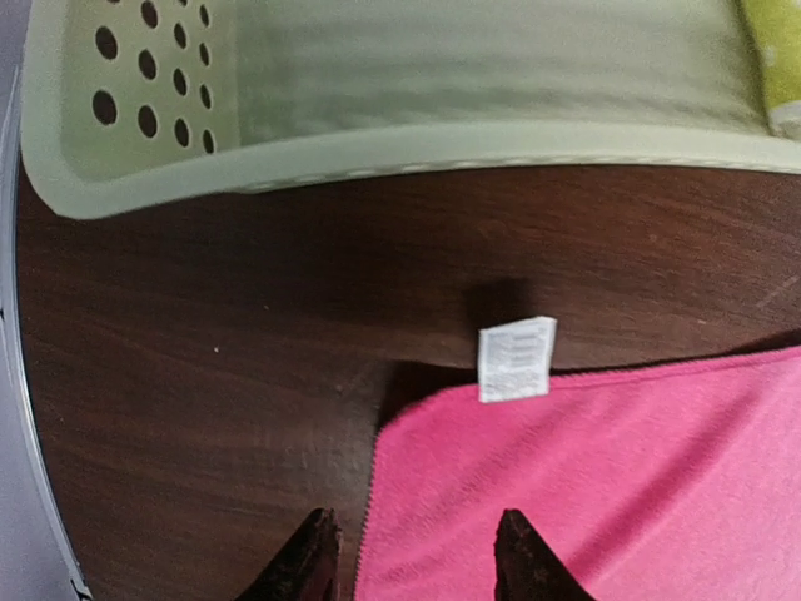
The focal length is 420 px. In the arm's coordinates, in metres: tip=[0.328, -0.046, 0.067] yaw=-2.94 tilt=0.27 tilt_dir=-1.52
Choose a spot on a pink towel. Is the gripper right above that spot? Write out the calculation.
Pink towel: at (657, 475)
Where the gripper would land: (409, 430)
Error right in the image ≈ 0.115 m
Error up in the image ≈ -0.033 m
Image right, in the arm's axes = (cos(yaw), sin(yaw)) = (cos(-2.94), sin(-2.94)) = (-0.980, -0.200)
Image up, in the arm's axes = (-sin(yaw), cos(yaw)) = (0.200, -0.980)
Move = error right × image right + error up × image up = 0.115 × (-0.980, -0.200) + (-0.033) × (0.200, -0.980) = (-0.119, 0.009) m
Goal = tip + move = (0.328, -0.046) + (-0.119, 0.009) = (0.209, -0.037) m
Length of the move = √((-0.119)² + 0.009²) = 0.119 m
Lined up (within 0.02 m)? 0.119 ≥ 0.02, so no
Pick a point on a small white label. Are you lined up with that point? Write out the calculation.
Small white label: at (516, 351)
Where the gripper would land: (409, 430)
Error right in the image ≈ 0.035 m
Error up in the image ≈ 0.033 m
Image right, in the arm's axes = (cos(yaw), sin(yaw)) = (cos(-2.94), sin(-2.94)) = (-0.980, -0.200)
Image up, in the arm's axes = (-sin(yaw), cos(yaw)) = (0.200, -0.980)
Move = error right × image right + error up × image up = 0.035 × (-0.980, -0.200) + 0.033 × (0.200, -0.980) = (-0.028, -0.039) m
Goal = tip + move = (0.328, -0.046) + (-0.028, -0.039) = (0.300, -0.085) m
Length of the move = √((-0.028)² + (-0.039)²) = 0.048 m
Lined up (within 0.02 m)? 0.048 ≥ 0.02, so no
